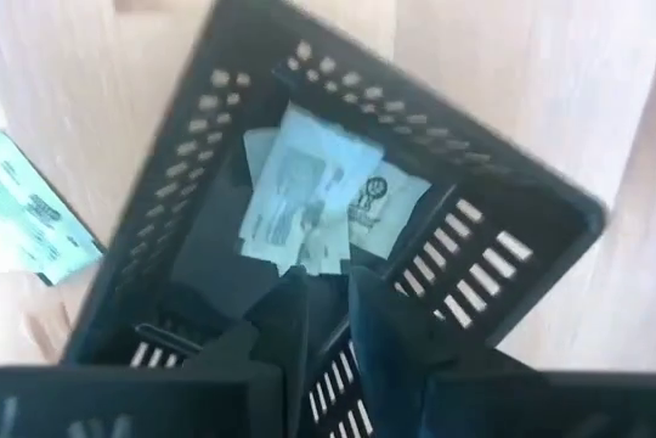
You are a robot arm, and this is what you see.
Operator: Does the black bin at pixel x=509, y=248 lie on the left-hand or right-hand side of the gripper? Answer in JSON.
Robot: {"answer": "right"}
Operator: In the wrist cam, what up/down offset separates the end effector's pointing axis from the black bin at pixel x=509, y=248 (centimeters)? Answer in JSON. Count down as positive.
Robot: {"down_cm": -0.4}
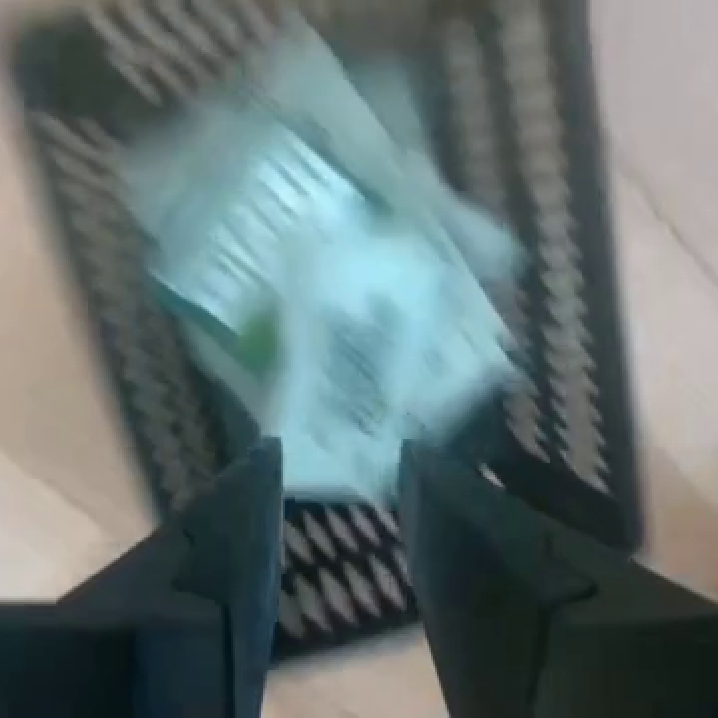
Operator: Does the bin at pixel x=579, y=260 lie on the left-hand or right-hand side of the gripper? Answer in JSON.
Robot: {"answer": "right"}
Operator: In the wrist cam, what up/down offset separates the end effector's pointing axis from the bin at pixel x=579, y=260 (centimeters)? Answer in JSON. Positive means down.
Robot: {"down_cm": -2.5}
